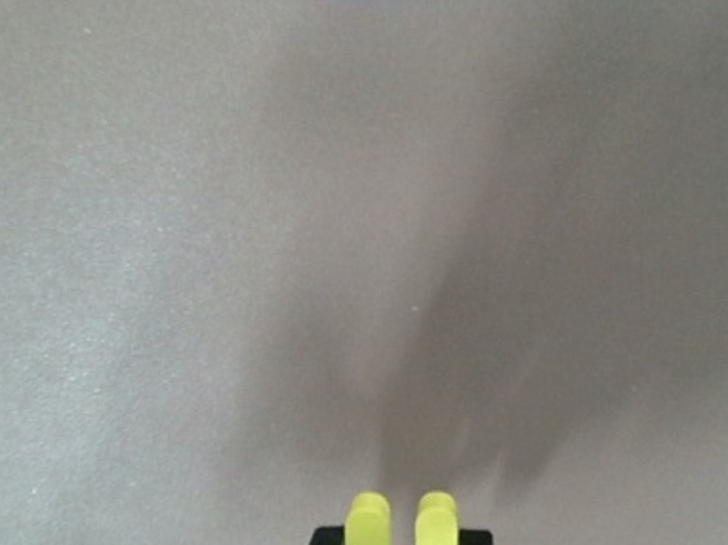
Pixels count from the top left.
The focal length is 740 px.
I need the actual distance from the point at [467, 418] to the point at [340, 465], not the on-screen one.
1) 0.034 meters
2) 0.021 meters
1
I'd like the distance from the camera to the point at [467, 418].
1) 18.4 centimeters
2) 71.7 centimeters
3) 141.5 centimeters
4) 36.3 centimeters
1
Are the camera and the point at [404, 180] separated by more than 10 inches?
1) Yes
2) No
2
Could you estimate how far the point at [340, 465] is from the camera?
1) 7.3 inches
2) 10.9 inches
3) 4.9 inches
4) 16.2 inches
1
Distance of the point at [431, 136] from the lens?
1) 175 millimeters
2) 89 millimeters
1
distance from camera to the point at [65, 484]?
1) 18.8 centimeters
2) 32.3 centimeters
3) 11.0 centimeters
1
